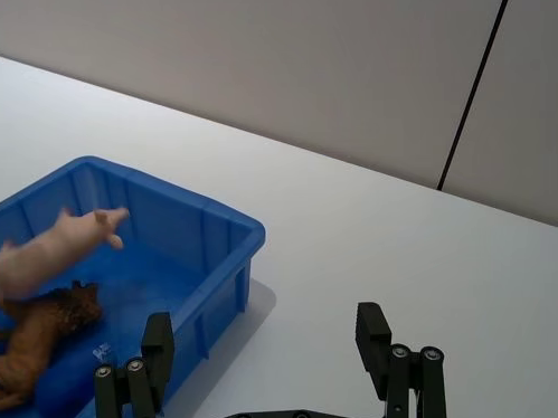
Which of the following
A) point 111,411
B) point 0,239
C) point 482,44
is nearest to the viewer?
point 111,411

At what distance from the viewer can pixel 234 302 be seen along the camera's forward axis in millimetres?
311

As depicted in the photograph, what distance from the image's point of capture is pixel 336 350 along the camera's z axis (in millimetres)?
313

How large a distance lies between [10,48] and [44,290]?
0.533 meters

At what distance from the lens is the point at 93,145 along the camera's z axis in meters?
0.500

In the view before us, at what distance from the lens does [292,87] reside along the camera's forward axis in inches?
19.44

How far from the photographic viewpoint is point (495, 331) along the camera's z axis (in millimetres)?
333

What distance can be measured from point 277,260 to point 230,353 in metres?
0.098

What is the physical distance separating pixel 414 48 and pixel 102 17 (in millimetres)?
397

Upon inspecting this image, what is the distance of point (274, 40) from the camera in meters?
0.476

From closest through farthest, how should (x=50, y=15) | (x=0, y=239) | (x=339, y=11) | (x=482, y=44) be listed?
(x=0, y=239) → (x=482, y=44) → (x=339, y=11) → (x=50, y=15)

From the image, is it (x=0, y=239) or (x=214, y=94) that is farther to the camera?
(x=214, y=94)

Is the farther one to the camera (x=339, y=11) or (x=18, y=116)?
(x=18, y=116)

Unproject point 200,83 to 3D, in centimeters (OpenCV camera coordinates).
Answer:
(-9.8, -15.8, 54.5)

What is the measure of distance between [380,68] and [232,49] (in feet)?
0.574

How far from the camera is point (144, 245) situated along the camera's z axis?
1.213 ft

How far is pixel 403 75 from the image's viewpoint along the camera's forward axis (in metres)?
0.430

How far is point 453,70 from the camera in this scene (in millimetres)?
408

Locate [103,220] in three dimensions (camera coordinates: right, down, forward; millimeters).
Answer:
(-118, 8, 289)

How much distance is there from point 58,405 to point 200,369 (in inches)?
3.48

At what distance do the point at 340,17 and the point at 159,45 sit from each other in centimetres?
24.1

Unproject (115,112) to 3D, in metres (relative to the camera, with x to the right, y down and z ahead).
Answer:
(-0.213, -0.127, 0.562)

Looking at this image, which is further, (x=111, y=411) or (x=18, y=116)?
(x=18, y=116)
